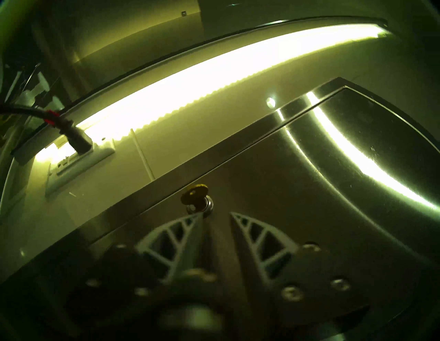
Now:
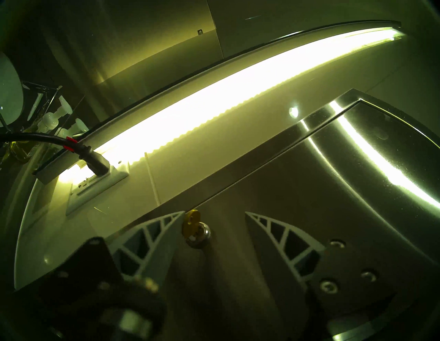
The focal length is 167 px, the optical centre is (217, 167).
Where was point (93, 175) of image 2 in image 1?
[74, 152]
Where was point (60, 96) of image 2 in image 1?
[39, 73]
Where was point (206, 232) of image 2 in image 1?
[209, 203]
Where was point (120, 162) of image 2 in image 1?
[103, 139]
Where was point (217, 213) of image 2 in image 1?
[216, 185]
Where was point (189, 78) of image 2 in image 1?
[179, 55]
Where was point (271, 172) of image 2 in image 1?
[266, 148]
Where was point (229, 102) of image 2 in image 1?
[218, 82]
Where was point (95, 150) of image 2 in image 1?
[77, 125]
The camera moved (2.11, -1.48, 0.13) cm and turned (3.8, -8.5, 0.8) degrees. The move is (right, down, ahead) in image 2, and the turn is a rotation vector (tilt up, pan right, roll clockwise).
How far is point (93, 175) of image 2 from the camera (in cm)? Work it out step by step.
In image 1: (74, 152)
Lens distortion: too large to triangulate
Estimated depth ~ 25.0 cm
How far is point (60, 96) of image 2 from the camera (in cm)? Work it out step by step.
In image 1: (39, 73)
Lens distortion: too large to triangulate
Estimated depth ~ 32.6 cm
